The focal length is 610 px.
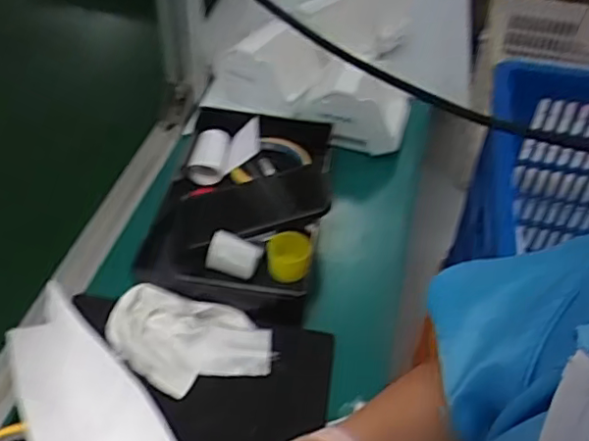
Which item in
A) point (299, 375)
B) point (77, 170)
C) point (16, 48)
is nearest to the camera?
point (299, 375)

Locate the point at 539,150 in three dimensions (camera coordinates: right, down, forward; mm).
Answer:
(362, -104, 902)

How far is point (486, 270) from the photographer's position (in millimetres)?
437

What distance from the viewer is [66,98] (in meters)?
1.250

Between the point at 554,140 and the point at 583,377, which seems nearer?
the point at 583,377

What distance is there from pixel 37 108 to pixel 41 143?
0.240 ft

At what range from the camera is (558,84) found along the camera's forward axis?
2.657ft

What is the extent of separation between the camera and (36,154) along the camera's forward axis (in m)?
1.265

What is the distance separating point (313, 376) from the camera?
54.2 centimetres

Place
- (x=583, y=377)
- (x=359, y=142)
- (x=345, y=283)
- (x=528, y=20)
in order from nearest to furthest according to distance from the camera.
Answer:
(x=583, y=377)
(x=345, y=283)
(x=359, y=142)
(x=528, y=20)

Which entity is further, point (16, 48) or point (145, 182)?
point (16, 48)

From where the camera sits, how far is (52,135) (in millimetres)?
1266

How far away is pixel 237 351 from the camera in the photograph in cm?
53.9

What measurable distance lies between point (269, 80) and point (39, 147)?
0.691 metres

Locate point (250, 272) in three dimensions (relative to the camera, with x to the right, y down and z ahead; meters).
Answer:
(-0.043, 0.051, 0.597)

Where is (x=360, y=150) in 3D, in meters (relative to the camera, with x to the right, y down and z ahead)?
(0.082, -0.087, 0.759)

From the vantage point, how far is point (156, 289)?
0.557m

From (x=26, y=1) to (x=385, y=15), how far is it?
1.990 feet

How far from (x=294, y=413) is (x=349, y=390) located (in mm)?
154

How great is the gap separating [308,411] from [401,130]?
362 mm

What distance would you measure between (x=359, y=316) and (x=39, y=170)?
33.70 inches

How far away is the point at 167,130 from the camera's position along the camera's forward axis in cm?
79.0

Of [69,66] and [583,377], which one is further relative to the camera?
[69,66]
